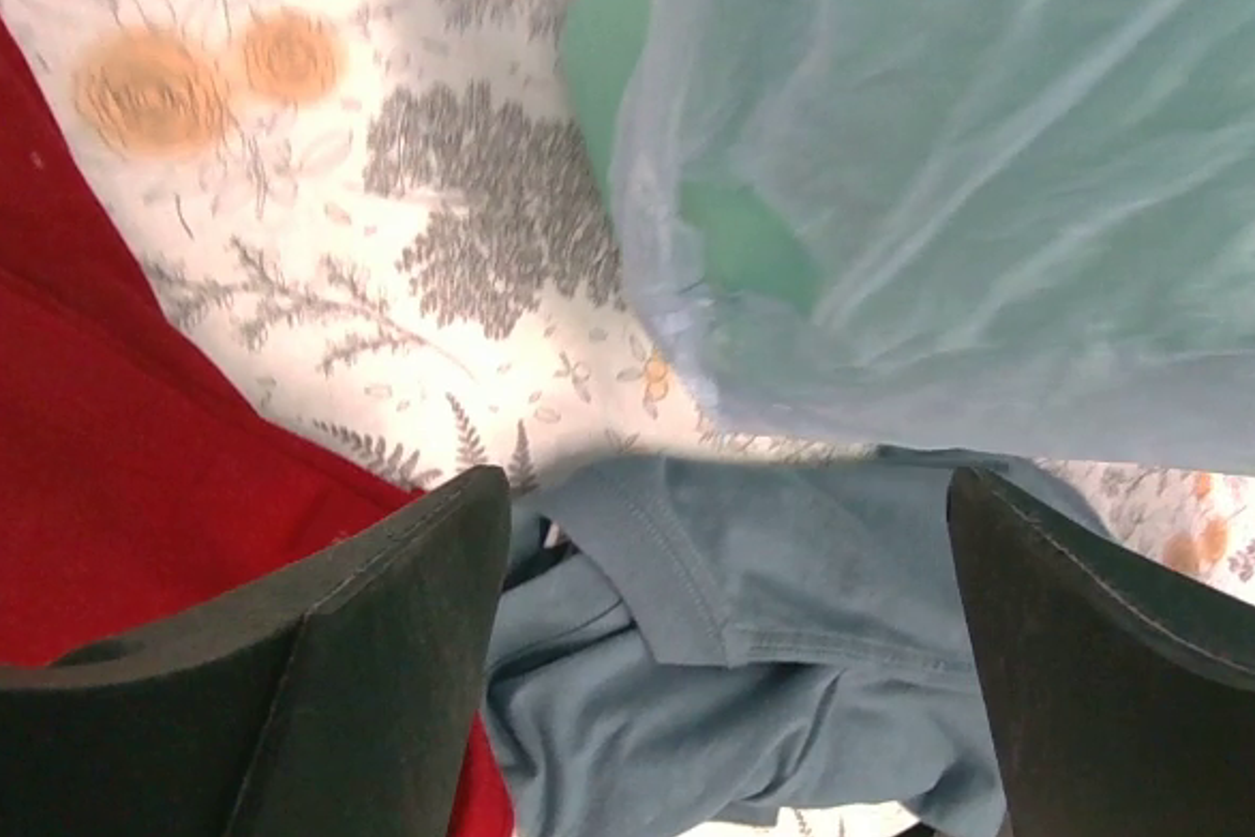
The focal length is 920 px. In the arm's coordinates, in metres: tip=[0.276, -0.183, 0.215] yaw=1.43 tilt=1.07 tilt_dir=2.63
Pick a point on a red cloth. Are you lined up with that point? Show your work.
Red cloth: at (71, 487)
Where the gripper would land, going straight down: (419, 455)
Error right in the image ≈ -0.094 m
Error up in the image ≈ -0.006 m
Image right, in the arm's axes = (cos(yaw), sin(yaw)) = (cos(1.43), sin(1.43)) = (0.140, 0.990)
Image up, in the arm's axes = (-sin(yaw), cos(yaw)) = (-0.990, 0.140)
Move = error right * image right + error up * image up = -0.094 * (0.140, 0.990) + (-0.006) * (-0.990, 0.140) = (-0.007, -0.094) m
New position = tip + move = (0.276, -0.183) + (-0.007, -0.094) = (0.269, -0.277) m
Distance to move = sqrt((-0.007)^2 + (-0.094)^2) = 0.094 m
Lined up (within 0.02 m)? 0.094 >= 0.02, so no
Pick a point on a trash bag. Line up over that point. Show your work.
Trash bag: at (1029, 189)
Where the gripper would land, going straight down: (419, 455)
Error right in the image ≈ 0.044 m
Error up in the image ≈ 0.049 m
Image right, in the arm's axes = (cos(yaw), sin(yaw)) = (cos(1.43), sin(1.43)) = (0.140, 0.990)
Image up, in the arm's axes = (-sin(yaw), cos(yaw)) = (-0.990, 0.140)
Move = error right * image right + error up * image up = 0.044 * (0.140, 0.990) + 0.049 * (-0.990, 0.140) = (-0.042, 0.050) m
New position = tip + move = (0.276, -0.183) + (-0.042, 0.050) = (0.234, -0.133) m
Distance to move = sqrt((-0.042)^2 + 0.050^2) = 0.065 m
Already lined up (within 0.02 m)? 0.065 >= 0.02, so no
